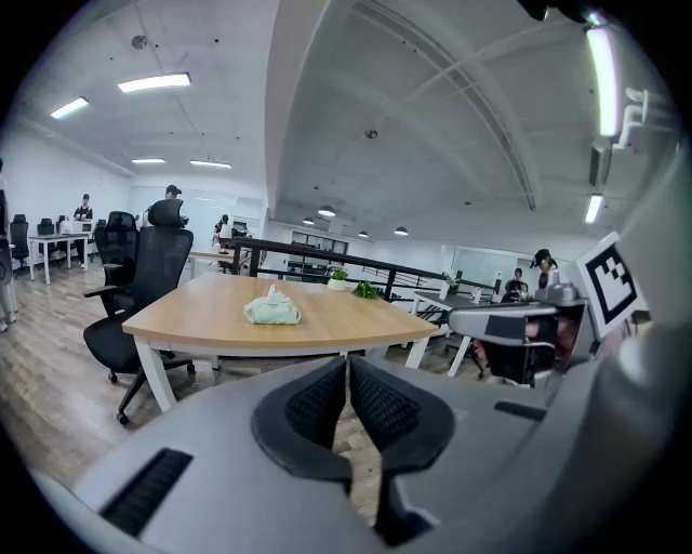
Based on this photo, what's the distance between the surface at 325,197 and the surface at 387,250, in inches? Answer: 140.3
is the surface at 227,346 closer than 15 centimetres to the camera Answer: no
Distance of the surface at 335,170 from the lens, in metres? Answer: 3.885
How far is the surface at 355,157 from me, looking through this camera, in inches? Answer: 129.6
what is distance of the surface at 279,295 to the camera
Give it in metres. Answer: 0.538
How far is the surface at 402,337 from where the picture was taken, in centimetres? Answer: 63.9
